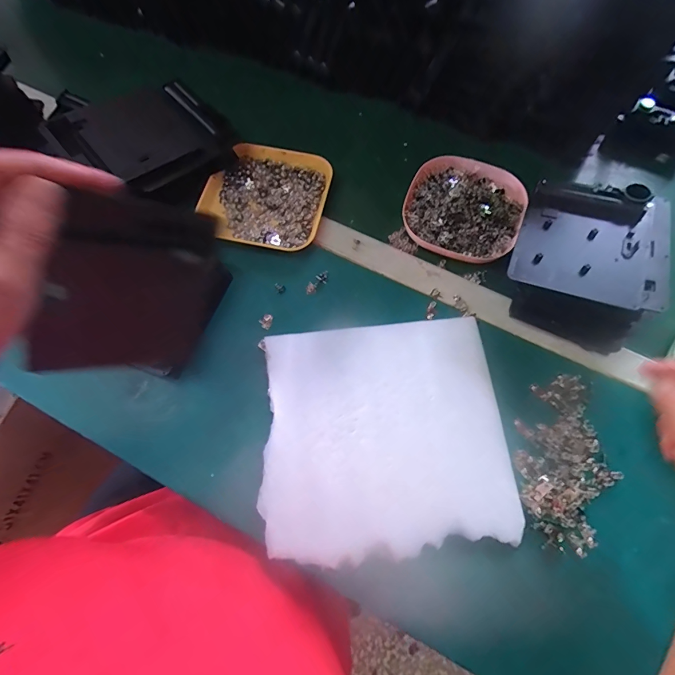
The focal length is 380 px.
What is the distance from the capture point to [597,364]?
0.396 metres

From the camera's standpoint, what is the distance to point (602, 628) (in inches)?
12.55

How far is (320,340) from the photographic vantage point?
0.399m

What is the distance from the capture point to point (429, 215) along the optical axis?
1.449ft

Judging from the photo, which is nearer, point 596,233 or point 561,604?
point 561,604

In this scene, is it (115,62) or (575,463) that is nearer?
(575,463)

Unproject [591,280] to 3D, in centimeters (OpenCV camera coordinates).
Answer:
(23.2, -5.3, 34.6)

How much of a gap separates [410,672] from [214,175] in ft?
3.737

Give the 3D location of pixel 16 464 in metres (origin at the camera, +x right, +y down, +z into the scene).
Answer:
(-0.450, 0.178, 0.530)

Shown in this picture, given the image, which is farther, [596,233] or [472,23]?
[472,23]

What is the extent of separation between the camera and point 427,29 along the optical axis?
432 millimetres

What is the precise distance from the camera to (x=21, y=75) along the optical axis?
462mm

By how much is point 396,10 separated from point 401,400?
1.415ft

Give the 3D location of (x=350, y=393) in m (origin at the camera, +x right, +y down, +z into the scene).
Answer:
(0.013, 0.056, 0.378)

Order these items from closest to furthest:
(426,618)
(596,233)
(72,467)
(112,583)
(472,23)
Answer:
(112,583) < (426,618) < (596,233) < (472,23) < (72,467)

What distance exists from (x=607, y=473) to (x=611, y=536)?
0.055 metres

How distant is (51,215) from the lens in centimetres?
19.1

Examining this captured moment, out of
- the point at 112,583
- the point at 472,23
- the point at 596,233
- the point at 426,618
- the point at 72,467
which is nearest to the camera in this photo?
the point at 112,583

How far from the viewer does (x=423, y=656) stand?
36.07 inches

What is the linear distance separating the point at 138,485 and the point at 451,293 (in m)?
0.423

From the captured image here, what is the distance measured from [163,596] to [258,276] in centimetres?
29.9

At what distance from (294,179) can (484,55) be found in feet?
0.851

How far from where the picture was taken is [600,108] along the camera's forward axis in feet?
1.388
